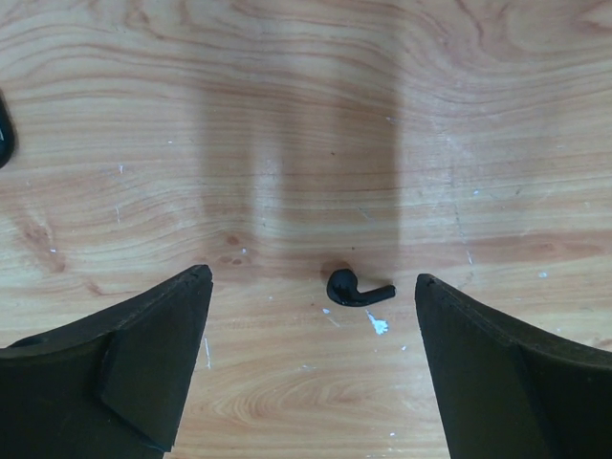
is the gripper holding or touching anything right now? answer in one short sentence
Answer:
no, the gripper is open and isn't holding anything.
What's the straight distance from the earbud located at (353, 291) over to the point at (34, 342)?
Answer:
Around 5.1 inches.
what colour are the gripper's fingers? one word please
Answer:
black
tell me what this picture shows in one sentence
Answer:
a small black object that looks like an earbud lies on a wood-grain surface between two open gripper fingers, with part of another dark object at the left edge.
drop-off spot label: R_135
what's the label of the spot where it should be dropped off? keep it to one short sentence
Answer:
the drop-off spot is labelled R_135.
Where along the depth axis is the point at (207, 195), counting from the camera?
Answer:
I'd say 6.4 inches.
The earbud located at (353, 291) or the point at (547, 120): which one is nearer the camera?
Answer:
It's the point at (547, 120).
